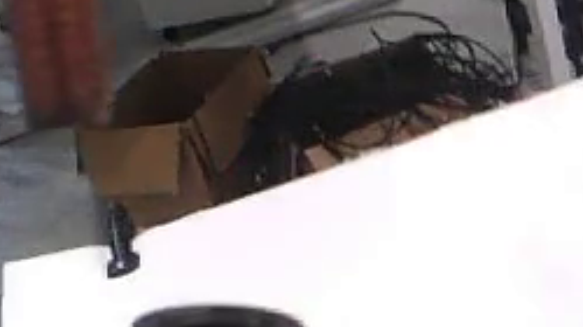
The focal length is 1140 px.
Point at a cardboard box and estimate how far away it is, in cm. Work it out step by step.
Position in the image: (159, 159)
Opposite edges: (82, 167), (260, 103)
Apparent size = sqrt((260 - 82)^2 + (167 - 103)^2) = 189 px
Physical size ≈ 36.3 cm
Depth = focal length * physical size / apparent size = 1140 * 36.3 / 189 = 219.0 cm
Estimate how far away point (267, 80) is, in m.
2.254
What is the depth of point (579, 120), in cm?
70.7
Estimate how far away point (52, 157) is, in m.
2.694
